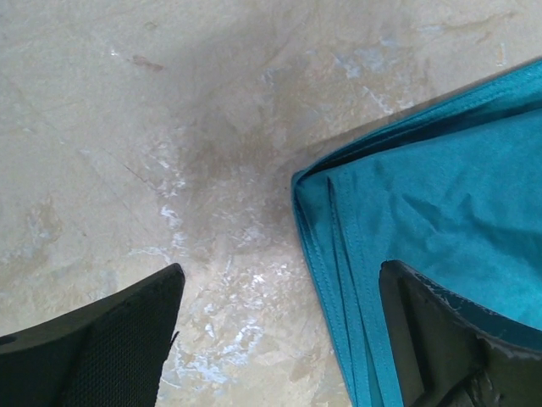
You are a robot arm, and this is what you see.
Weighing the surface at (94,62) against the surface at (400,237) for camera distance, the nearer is the surface at (94,62).
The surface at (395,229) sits 18.4 centimeters from the camera.
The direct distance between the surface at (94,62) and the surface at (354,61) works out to 11.0 centimeters.
